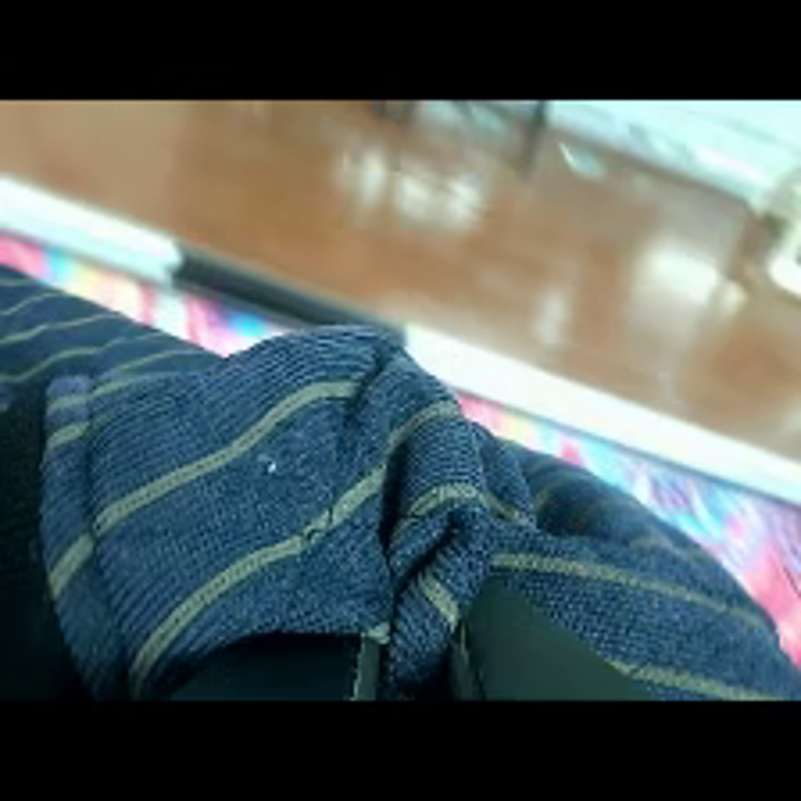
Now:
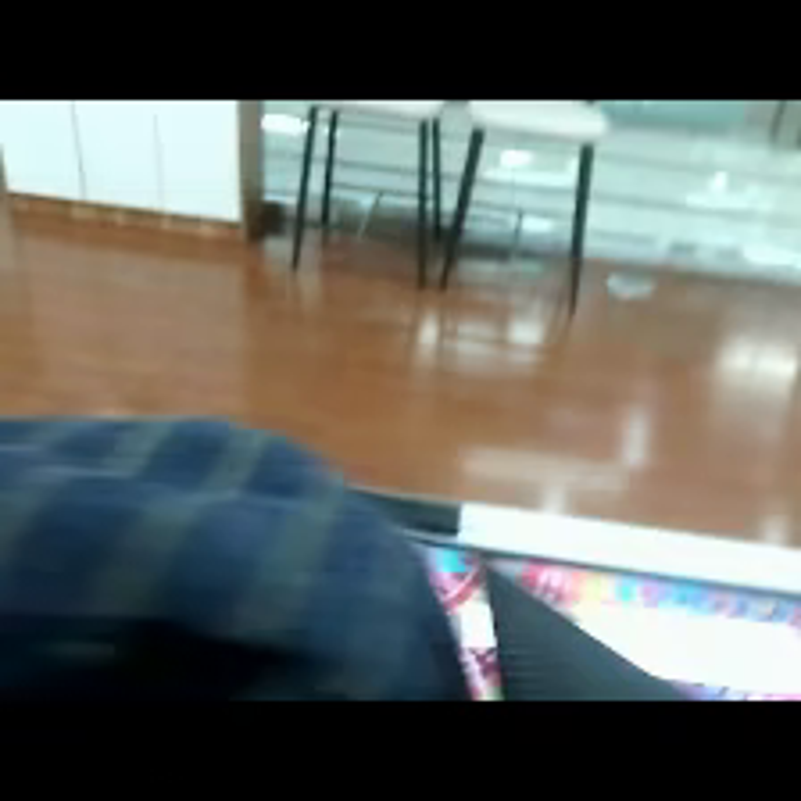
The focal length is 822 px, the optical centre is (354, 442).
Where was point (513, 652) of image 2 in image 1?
on the gripper
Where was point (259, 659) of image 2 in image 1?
on the gripper
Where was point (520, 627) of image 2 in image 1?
on the gripper
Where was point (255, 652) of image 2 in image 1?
on the gripper
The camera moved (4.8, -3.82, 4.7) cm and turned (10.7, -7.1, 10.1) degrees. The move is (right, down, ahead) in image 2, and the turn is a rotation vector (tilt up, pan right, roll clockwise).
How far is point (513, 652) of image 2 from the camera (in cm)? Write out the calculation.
Same point in image 1: it moves with the camera, so can't triangulate
Estimated depth ≈ 11.8 cm
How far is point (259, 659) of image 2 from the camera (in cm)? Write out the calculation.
Same point in image 1: it moves with the camera, so can't triangulate
Estimated depth ≈ 13.9 cm
